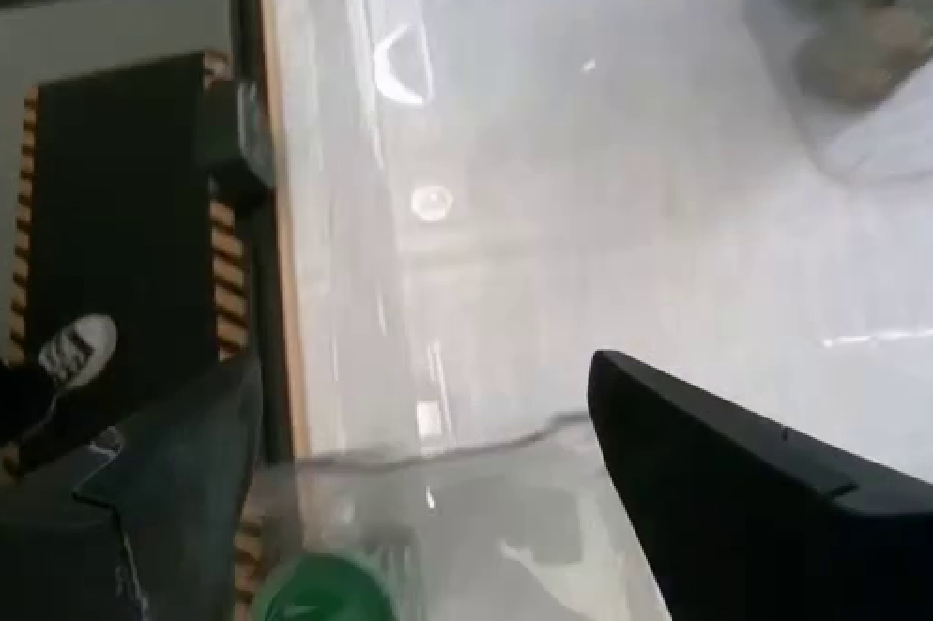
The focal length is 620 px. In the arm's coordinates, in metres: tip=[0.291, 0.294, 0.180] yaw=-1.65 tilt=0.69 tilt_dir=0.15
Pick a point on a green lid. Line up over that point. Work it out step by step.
Green lid: at (331, 591)
Going straight down, the gripper lands at: (477, 445)
Error right in the image ≈ -0.041 m
Error up in the image ≈ -0.048 m
Image right, in the arm's axes = (cos(yaw), sin(yaw)) = (cos(-1.65), sin(-1.65)) = (-0.079, -0.997)
Image up, in the arm's axes = (-sin(yaw), cos(yaw)) = (0.997, -0.079)
Move = error right × image right + error up × image up = -0.041 × (-0.079, -0.997) + (-0.048) × (0.997, -0.079) = (-0.045, 0.045) m
Goal = tip + move = (0.291, 0.294) + (-0.045, 0.045) = (0.246, 0.339) m
Length of the move = √((-0.045)² + 0.045²) = 0.064 m
Lined up to begin with (within 0.02 m)? 0.064 ≥ 0.02, so no
